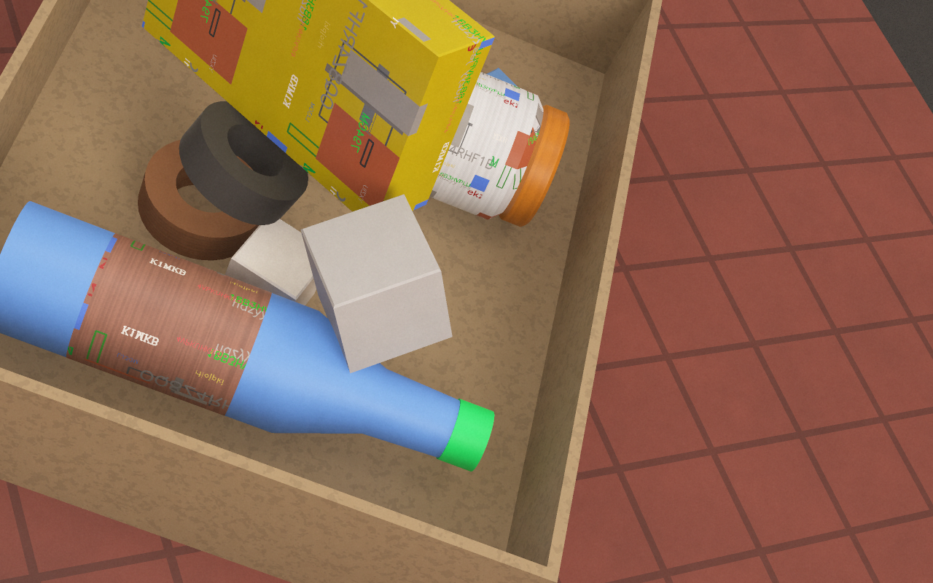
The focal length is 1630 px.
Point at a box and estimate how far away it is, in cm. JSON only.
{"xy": [338, 81], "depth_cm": 73.7}
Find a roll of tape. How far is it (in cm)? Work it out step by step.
Location: (232, 178)
Edges: (190, 126), (286, 211)
Size in pixels = √((286 − 190)² + (211 − 126)²) = 128 px
True size ≈ 6.0 cm
Depth = focal length × true size / size in pixels = 1630 × 6.0 / 128 = 76.4 cm
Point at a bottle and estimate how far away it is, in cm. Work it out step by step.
Location: (212, 340)
Edges: (219, 413), (265, 290)
Size in pixels = √((265 − 219)² + (413 − 290)²) = 131 px
True size ≈ 5.9 cm
Depth = focal length × true size / size in pixels = 1630 × 5.9 / 131 = 73.4 cm
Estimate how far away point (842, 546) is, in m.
0.84
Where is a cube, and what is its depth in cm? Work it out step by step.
Location: (377, 283)
Edges: (354, 211), (404, 353)
Size in pixels = √((404 − 354)² + (353 − 211)²) = 151 px
True size ≈ 6.8 cm
Depth = focal length × true size / size in pixels = 1630 × 6.8 / 151 = 73.4 cm
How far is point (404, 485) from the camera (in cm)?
77.1
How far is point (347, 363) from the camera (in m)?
0.73
